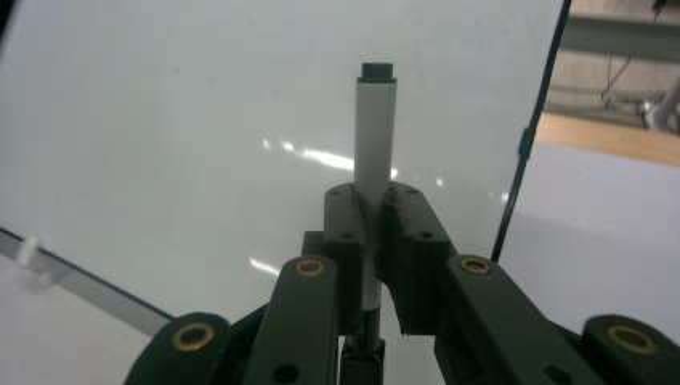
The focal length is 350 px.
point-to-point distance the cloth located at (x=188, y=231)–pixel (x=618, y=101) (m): cloth not visible
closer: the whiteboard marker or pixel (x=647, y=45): whiteboard marker
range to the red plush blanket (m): no red plush blanket visible
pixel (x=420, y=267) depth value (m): 0.08
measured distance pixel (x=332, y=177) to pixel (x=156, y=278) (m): 0.12
